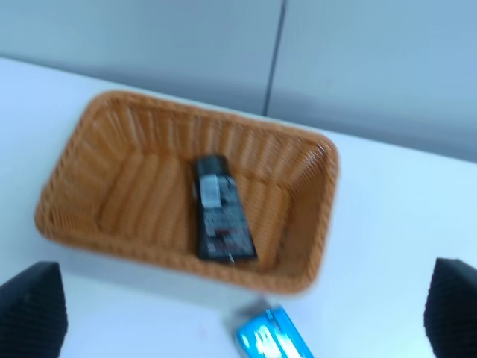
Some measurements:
- How long is the basket in reality?
Options: 488 millimeters | 297 millimeters
- 297 millimeters
- distance from the tube at (x=220, y=209) to the basket at (x=83, y=171)?
Options: 331 millimeters | 163 millimeters | 39 millimeters | 80 millimeters
- 163 millimeters
- Estimate the distance from the camera to the tube.
Options: 503 millimeters | 1046 millimeters
- 503 millimeters
